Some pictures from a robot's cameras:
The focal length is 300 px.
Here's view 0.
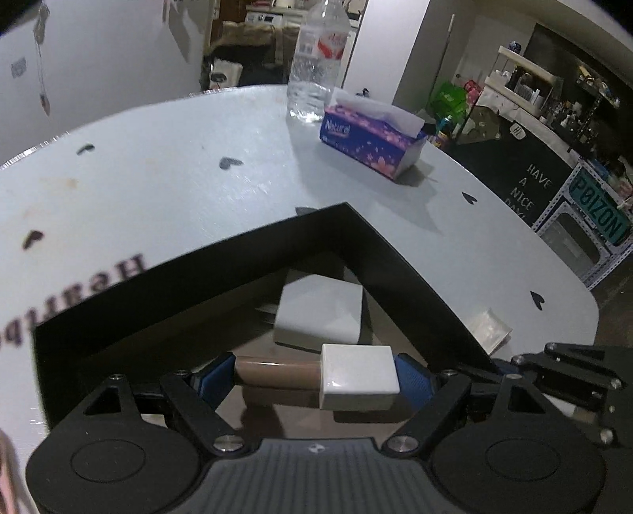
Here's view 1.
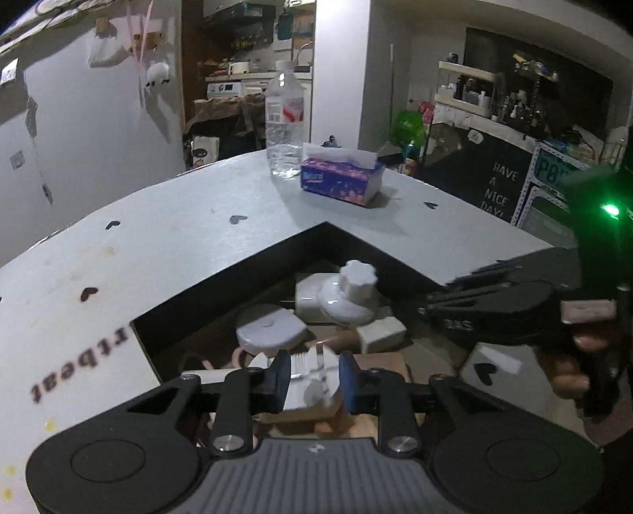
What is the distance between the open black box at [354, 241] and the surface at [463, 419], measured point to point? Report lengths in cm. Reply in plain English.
About 21 centimetres apart.
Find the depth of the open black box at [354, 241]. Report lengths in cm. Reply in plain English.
Around 26 centimetres.
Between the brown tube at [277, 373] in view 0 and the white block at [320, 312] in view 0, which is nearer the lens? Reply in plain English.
Closer: the brown tube
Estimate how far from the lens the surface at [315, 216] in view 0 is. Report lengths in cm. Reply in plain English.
Looks like 17 centimetres.
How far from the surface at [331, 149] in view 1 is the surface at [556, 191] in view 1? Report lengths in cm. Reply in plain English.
roughly 121 centimetres
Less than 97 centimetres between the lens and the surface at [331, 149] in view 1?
Yes
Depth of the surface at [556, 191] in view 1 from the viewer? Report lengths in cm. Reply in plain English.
Close to 96 centimetres.
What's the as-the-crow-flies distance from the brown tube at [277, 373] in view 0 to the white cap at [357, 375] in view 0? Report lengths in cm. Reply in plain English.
Best guess: 4 centimetres.
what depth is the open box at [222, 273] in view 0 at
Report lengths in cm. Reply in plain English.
About 16 centimetres from the camera.
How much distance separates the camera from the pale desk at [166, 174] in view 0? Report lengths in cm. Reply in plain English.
It's roughly 27 centimetres from the lens.
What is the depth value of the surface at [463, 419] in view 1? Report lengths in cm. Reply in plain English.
7 centimetres from the camera.
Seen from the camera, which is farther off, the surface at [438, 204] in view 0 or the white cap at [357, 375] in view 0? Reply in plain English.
It's the surface at [438, 204] in view 0.
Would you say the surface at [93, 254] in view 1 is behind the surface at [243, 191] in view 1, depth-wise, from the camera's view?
No
